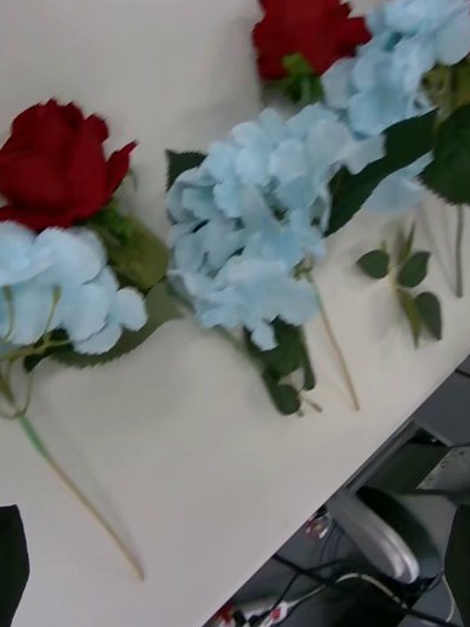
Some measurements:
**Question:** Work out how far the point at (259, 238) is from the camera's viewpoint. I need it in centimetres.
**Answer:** Around 29.8 centimetres.

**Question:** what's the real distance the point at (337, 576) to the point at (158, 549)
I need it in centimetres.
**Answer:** approx 137.8 centimetres

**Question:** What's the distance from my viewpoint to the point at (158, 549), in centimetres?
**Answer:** I'd estimate 37.3 centimetres.

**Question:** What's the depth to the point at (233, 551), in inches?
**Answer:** Close to 16.1 inches.

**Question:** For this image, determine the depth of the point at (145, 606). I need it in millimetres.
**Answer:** Around 372 millimetres.

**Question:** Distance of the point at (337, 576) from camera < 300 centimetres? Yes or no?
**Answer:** Yes

